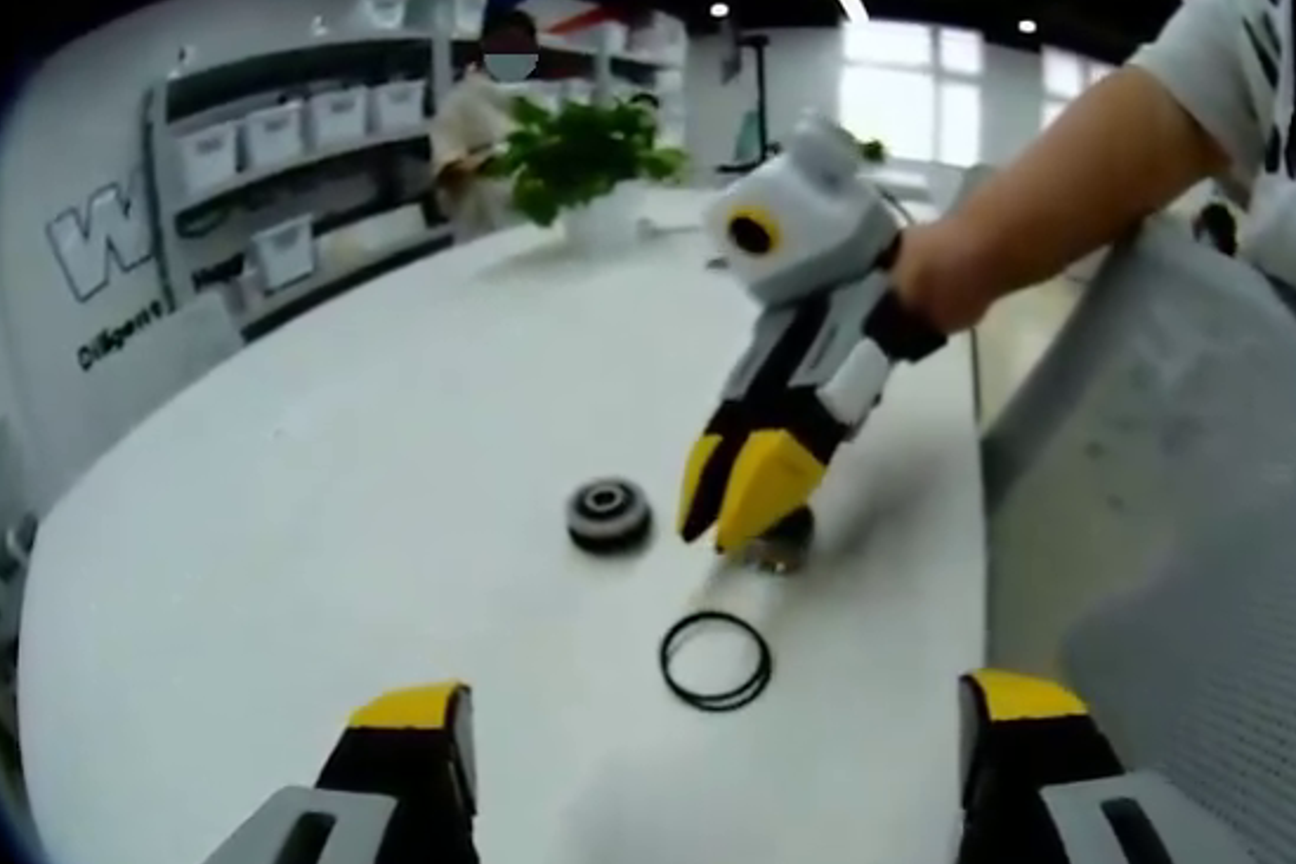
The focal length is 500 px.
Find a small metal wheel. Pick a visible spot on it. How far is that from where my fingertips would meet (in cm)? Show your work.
Where the fingertips would meet: pixel (724, 690), depth ≈ 11.6 cm
Small metal wheel: pixel (607, 511), depth ≈ 24.3 cm
Forward = object depth - fingertip depth = 24.3 - 11.6 = 12.7 cm
Right of the fingertips ≈ -5.4 cm
Down from the fingertips ≈ -3.1 cm
Straight-line distance = sqrt(forward^2 + right^2 + down^2) = sqrt(12.7^2 + (-5.4)^2 + (-3.1)^2) = 14.1 cm
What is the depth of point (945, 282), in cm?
22.6
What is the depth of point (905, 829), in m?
0.13
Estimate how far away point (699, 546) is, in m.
0.25
